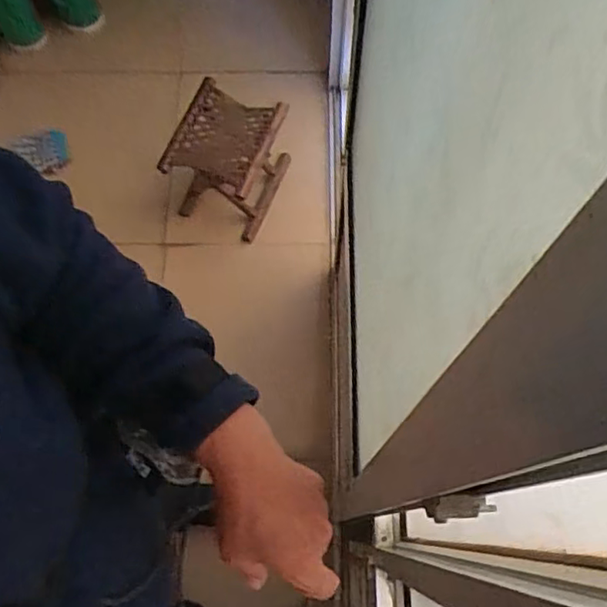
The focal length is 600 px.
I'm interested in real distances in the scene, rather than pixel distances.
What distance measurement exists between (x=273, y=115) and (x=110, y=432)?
1.145 m

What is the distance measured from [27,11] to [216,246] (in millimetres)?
1029

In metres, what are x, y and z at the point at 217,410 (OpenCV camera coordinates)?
(-0.062, 0.077, 0.425)

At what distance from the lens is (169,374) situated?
0.413 metres

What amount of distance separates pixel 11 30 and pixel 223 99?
961 millimetres

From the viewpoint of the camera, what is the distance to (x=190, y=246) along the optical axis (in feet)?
5.572

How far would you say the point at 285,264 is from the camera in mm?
1632

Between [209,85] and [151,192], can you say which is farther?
[151,192]

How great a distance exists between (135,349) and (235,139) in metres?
1.142

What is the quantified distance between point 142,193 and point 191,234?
18.2 centimetres

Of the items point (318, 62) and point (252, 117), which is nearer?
point (252, 117)

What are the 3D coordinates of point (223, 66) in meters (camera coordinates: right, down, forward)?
(-0.250, -0.739, 1.879)

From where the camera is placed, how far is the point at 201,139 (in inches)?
58.02

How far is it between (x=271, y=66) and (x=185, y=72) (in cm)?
33.1

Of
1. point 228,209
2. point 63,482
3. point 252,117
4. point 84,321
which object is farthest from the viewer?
point 228,209

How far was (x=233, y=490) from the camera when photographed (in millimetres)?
411

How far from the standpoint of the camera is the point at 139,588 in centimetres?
41.0

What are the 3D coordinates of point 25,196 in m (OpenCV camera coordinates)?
(-0.177, -0.068, 0.378)

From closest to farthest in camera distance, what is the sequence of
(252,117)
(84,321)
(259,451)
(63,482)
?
(63,482) < (84,321) < (259,451) < (252,117)

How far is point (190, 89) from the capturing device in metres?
1.925

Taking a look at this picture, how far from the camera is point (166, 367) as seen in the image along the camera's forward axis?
411 mm

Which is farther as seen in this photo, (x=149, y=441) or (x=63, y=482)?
(x=149, y=441)

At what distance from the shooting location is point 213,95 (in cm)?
148.1
